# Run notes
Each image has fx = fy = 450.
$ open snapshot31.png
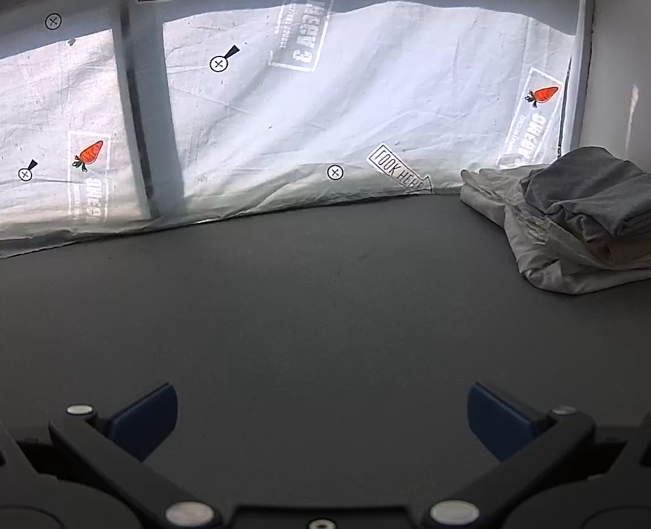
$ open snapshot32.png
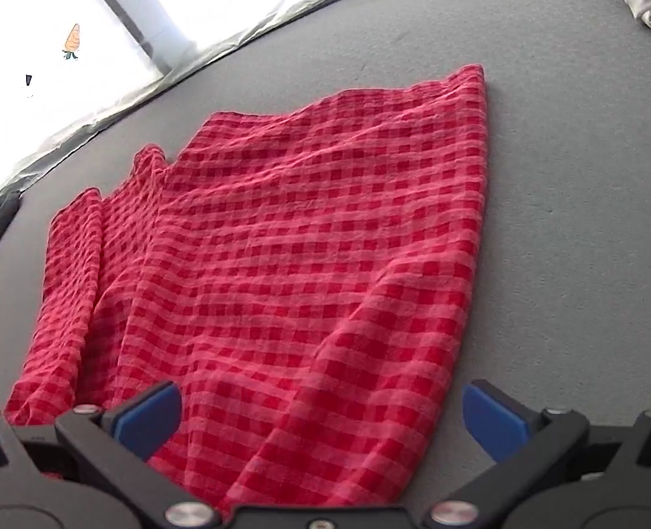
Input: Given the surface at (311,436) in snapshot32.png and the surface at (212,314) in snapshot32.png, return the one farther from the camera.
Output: the surface at (212,314) in snapshot32.png
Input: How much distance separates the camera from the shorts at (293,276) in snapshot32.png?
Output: 27.8 centimeters
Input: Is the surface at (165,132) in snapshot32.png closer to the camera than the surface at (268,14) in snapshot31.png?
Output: yes
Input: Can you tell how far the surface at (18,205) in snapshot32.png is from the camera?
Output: 68.2 centimeters
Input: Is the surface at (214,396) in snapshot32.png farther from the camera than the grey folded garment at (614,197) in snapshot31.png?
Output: no
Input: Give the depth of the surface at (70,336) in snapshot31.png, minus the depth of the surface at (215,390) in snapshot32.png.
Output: 28.3 centimeters
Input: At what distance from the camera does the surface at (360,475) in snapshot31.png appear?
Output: 35.4 centimeters
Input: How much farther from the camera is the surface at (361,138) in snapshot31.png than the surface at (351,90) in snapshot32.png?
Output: 44.7 centimeters
